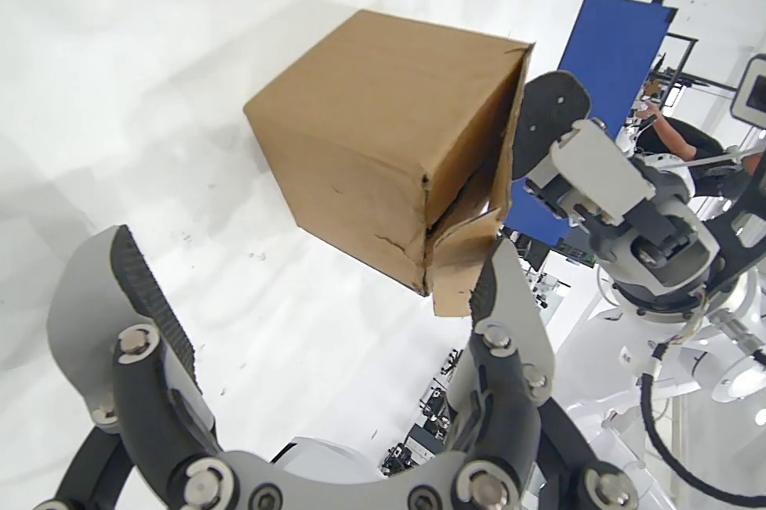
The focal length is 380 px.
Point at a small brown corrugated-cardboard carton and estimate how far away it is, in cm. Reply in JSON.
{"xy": [386, 133], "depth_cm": 12.2}
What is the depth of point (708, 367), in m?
0.25
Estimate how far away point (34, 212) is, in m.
0.10
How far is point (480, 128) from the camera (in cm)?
12.9
